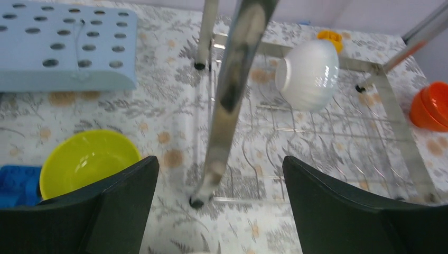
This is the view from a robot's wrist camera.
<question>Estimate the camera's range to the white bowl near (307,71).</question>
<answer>Roughly 33.0 cm.</answer>
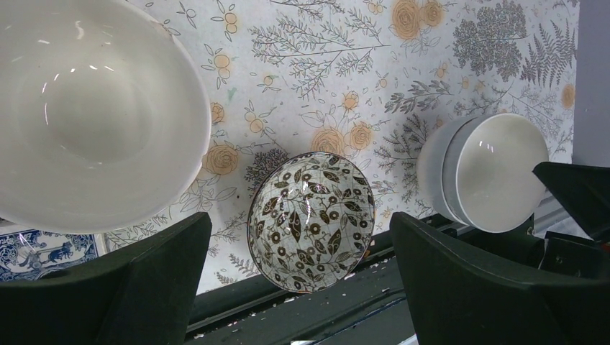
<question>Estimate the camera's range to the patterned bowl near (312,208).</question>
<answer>Roughly 30.3 cm.</answer>
